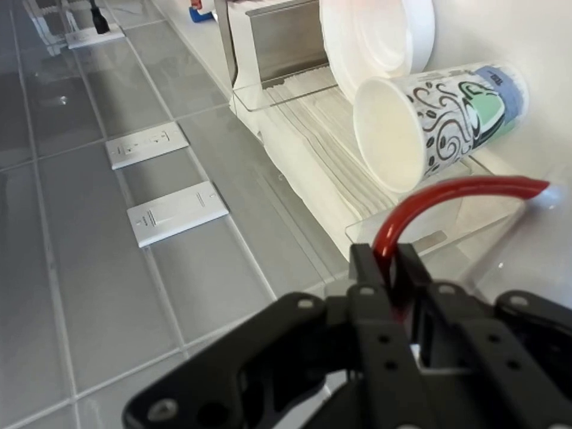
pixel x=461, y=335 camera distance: 9.9 centimetres
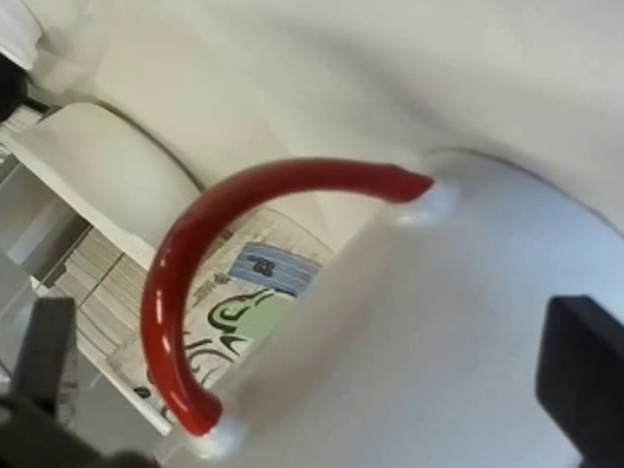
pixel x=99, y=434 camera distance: 68.6 centimetres
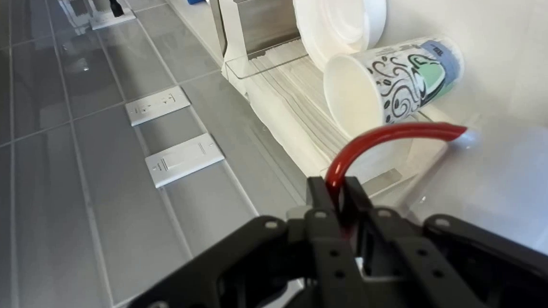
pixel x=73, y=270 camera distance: 43.9 centimetres
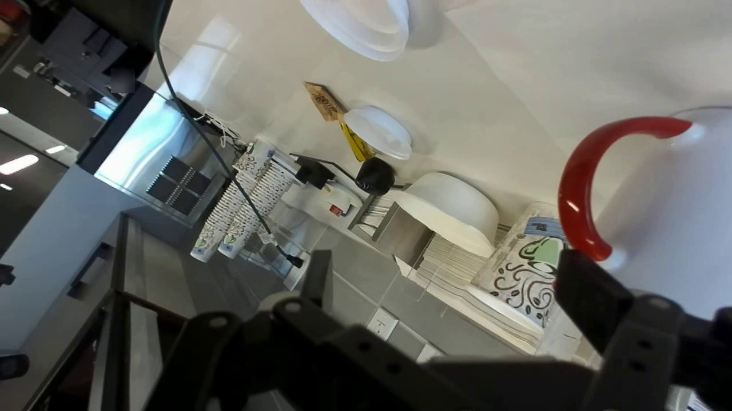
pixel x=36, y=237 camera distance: 198.7 centimetres
